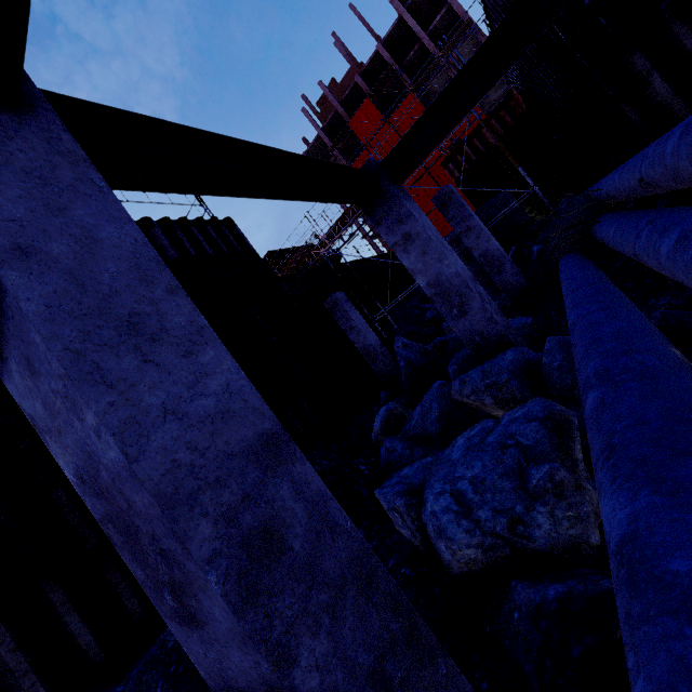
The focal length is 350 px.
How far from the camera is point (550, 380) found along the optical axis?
4094mm

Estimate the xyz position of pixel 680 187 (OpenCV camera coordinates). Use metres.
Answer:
(3.74, -1.77, 3.87)

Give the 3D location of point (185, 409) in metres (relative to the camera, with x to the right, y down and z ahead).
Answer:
(-0.63, 0.25, 1.37)

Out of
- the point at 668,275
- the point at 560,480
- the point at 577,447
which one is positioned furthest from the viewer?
the point at 668,275

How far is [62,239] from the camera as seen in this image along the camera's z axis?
4.61ft

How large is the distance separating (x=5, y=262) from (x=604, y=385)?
9.89ft

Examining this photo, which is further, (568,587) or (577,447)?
(577,447)

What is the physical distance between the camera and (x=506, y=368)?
4242 millimetres

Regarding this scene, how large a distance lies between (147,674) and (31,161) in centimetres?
425

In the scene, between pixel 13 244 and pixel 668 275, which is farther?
pixel 668 275

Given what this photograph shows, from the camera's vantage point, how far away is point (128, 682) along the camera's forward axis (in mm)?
3562

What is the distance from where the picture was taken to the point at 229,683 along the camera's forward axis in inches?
51.9

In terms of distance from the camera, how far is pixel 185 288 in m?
7.85

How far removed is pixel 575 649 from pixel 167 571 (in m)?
2.00

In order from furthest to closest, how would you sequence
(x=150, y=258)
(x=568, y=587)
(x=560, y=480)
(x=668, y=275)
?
(x=668, y=275) → (x=560, y=480) → (x=568, y=587) → (x=150, y=258)

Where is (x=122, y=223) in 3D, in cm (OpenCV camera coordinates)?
(-106, -58, 164)

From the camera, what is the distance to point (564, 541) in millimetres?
2383

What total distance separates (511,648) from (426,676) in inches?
39.8

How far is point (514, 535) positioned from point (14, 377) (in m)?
3.01

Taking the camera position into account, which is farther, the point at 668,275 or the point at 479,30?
the point at 479,30

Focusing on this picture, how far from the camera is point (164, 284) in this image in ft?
5.30

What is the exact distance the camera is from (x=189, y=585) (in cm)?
121

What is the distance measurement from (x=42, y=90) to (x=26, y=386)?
1717mm
